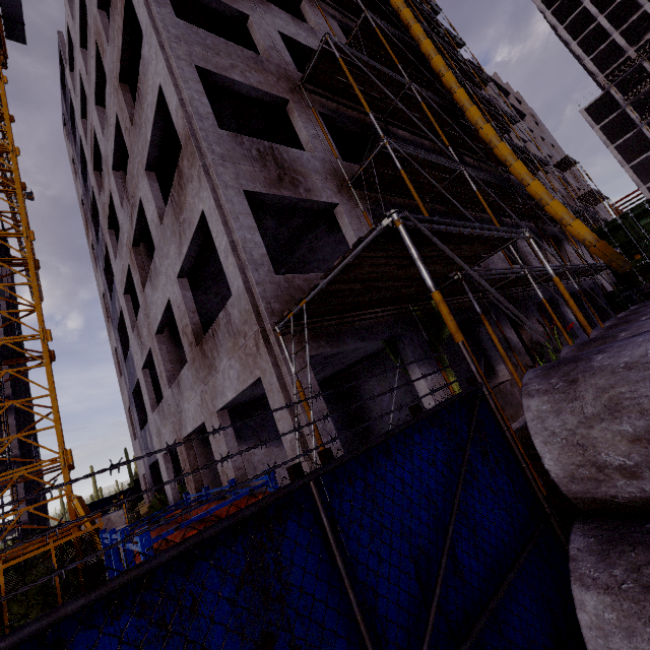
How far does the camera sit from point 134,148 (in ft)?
35.9

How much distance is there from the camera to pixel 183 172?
25.7 ft

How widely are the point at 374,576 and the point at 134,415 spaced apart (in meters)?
20.5

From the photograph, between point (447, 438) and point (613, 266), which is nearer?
point (447, 438)

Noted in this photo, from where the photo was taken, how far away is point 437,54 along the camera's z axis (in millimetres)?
13523

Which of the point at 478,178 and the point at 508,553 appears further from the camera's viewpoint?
the point at 478,178

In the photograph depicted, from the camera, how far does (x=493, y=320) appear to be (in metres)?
11.1

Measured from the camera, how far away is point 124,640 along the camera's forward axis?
3.68 ft

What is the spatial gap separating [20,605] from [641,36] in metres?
91.9

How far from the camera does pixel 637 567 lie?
1.91 metres

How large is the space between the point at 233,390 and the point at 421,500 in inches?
232

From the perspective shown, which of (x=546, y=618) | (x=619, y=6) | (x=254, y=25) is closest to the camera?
(x=546, y=618)

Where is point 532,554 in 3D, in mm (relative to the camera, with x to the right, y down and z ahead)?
(1538, 1696, 2406)

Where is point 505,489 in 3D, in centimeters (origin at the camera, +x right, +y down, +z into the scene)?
(142, 129, 256)

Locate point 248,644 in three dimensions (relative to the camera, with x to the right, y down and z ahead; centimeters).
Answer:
(-31, 127, 130)

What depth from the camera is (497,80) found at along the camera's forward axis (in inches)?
1761

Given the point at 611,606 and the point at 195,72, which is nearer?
the point at 611,606

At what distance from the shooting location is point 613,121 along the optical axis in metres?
51.3

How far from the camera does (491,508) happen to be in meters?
2.38

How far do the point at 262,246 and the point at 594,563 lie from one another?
640 centimetres

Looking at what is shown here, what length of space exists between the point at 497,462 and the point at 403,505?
1.14 meters

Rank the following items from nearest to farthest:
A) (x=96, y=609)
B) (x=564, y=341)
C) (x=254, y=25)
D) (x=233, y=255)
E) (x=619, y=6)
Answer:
(x=96, y=609), (x=233, y=255), (x=254, y=25), (x=564, y=341), (x=619, y=6)

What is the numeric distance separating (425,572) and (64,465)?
1469 cm
